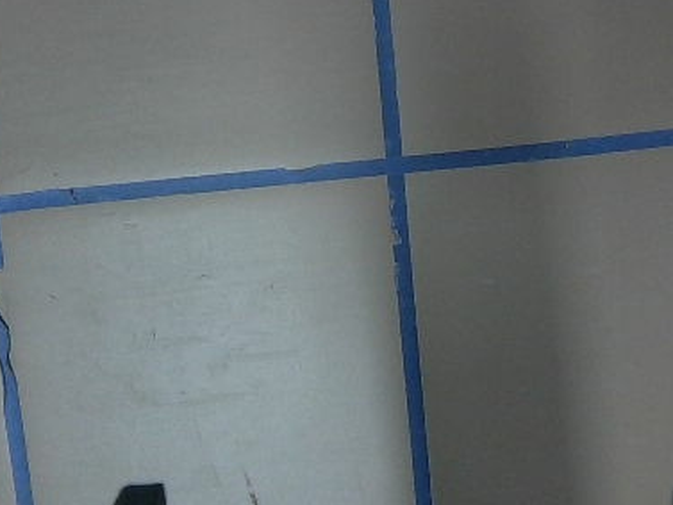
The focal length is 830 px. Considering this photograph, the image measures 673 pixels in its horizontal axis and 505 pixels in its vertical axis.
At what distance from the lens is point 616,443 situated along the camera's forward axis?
1.662 ft

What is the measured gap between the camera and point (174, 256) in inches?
19.40

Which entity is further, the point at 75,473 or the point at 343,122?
the point at 75,473

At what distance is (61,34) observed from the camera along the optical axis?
47.4 centimetres

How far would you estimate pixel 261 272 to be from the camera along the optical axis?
19.44 inches

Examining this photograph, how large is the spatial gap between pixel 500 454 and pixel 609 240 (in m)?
0.145

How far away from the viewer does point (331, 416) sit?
19.93 inches

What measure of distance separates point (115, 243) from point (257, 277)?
0.087 m

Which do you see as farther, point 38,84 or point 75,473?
point 75,473

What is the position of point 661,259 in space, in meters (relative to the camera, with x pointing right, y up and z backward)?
(0.194, -0.004, -0.490)

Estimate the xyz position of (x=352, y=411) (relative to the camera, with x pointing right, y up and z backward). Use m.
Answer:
(0.010, -0.096, -0.506)

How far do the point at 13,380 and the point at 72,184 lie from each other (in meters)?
0.125

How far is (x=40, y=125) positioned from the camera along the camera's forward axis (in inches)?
18.98

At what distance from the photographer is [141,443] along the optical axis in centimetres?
51.0

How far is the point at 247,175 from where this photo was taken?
0.485 m

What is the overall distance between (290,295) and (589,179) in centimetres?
19.0

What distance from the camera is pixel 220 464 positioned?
1.679 ft

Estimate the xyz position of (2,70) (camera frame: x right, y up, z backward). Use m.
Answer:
(-0.194, 0.106, -0.478)

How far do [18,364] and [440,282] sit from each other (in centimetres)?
25.7

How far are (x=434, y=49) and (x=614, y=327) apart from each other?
19.8 centimetres
